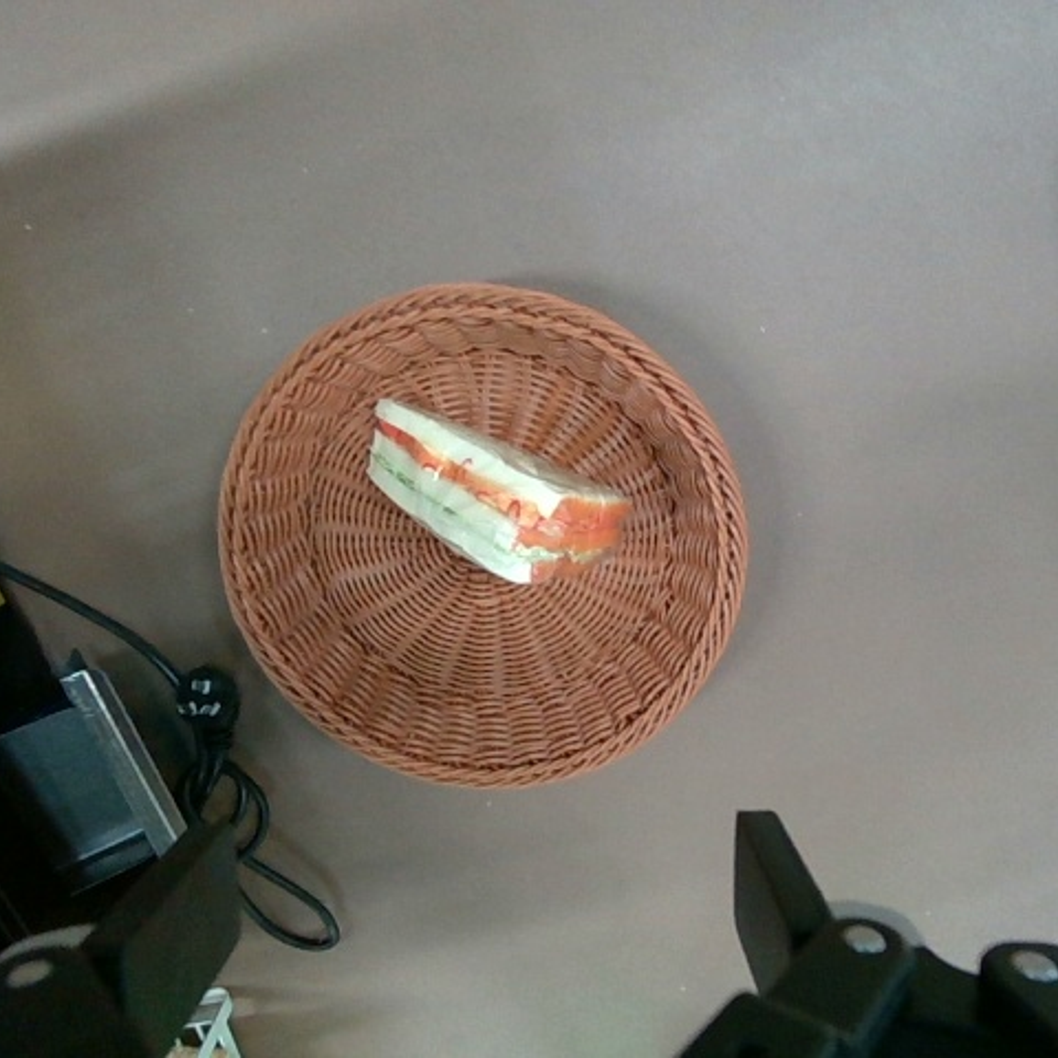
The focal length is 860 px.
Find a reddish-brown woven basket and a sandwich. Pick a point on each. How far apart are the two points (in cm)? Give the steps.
Reddish-brown woven basket: at (336, 662), depth ≈ 51.1 cm
Sandwich: at (494, 492), depth ≈ 45.8 cm
Offset across the image ≈ 14.2 cm
Depth offset = 51.1 − 45.8 = 5.3 cm
Total distance = √(offset across the image² + depth offset²) = √(14.2² + 5.3²) = 15.2 cm
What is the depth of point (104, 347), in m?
0.491
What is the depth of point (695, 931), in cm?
60.6
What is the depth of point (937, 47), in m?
0.454
